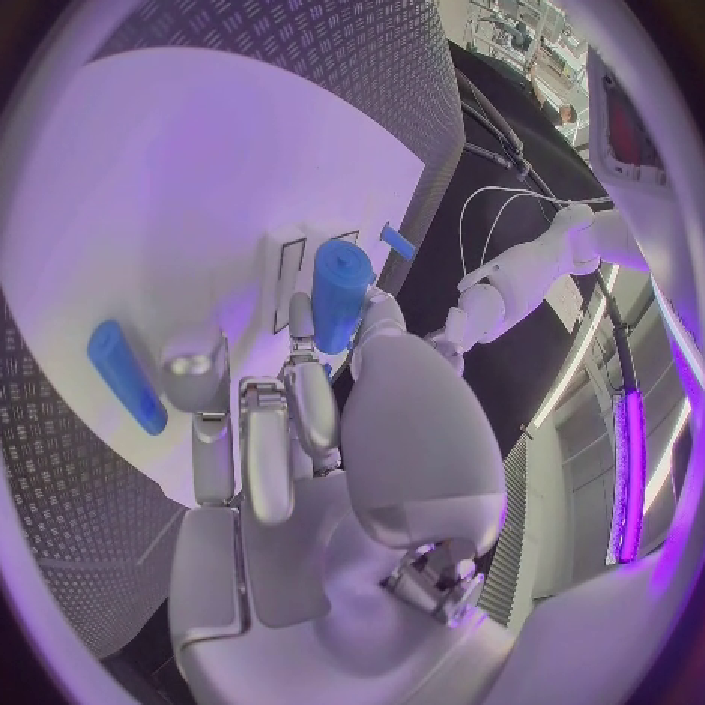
depth of the spot at pixel x=230, y=241
(Unit: cm) Format: JSON -> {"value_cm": 7.7}
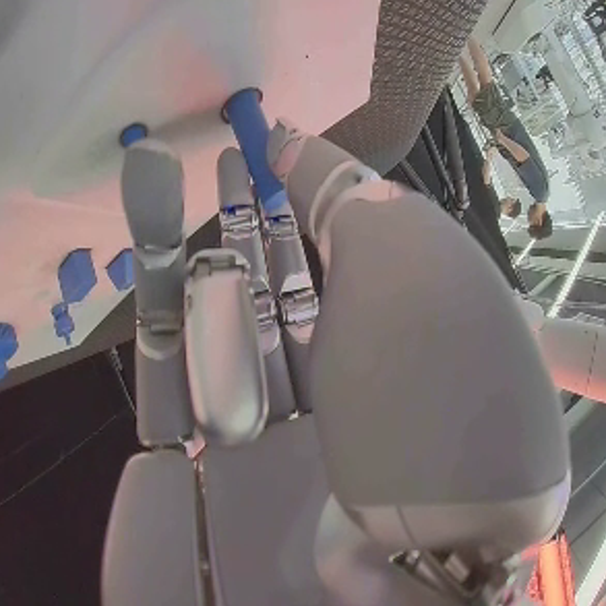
depth of the spot at pixel x=211, y=209
(Unit: cm) Format: JSON -> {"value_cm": 21.5}
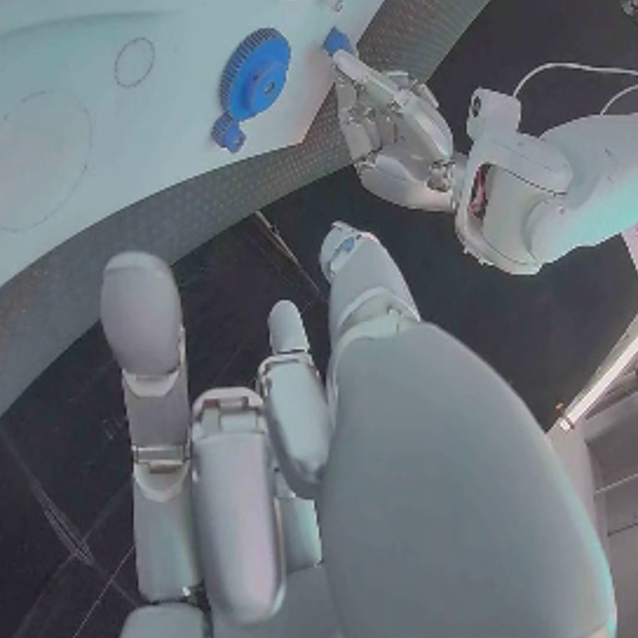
depth of the spot at pixel x=106, y=242
(Unit: cm) Format: JSON -> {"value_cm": 21.0}
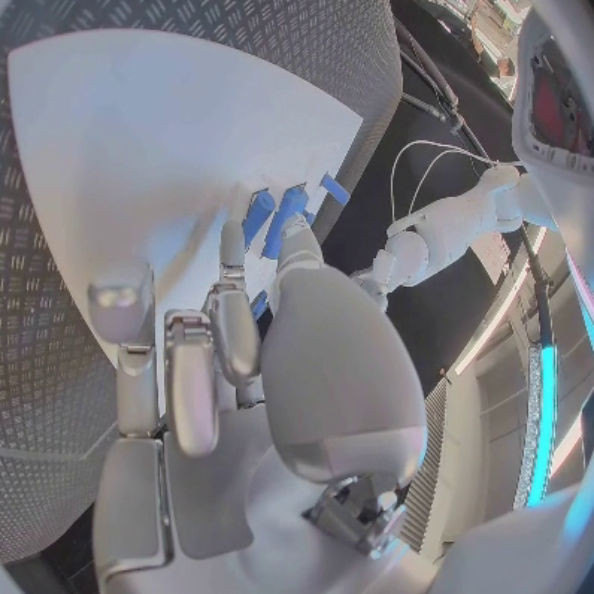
depth of the spot at pixel x=94, y=357
(Unit: cm) Format: JSON -> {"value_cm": 8.8}
